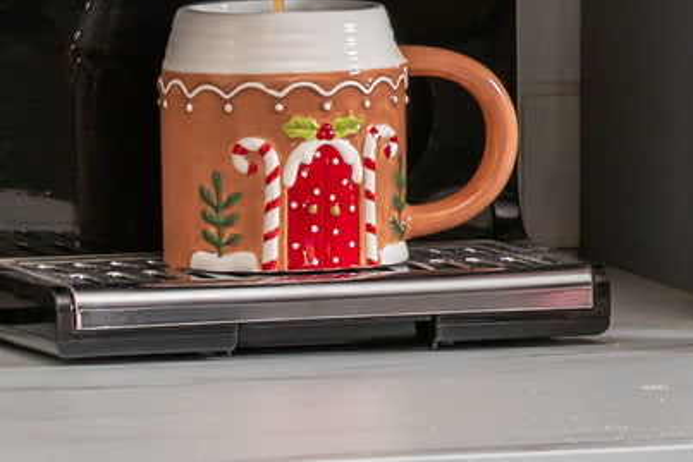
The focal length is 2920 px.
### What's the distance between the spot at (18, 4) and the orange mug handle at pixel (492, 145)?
8.0 inches.

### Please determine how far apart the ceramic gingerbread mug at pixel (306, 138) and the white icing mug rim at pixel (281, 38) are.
1.5 inches.

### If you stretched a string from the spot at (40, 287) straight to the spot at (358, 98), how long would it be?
5.4 inches.

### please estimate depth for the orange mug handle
44.7 inches.

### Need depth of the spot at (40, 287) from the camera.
42.0 inches.

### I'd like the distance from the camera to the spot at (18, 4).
46.4 inches.

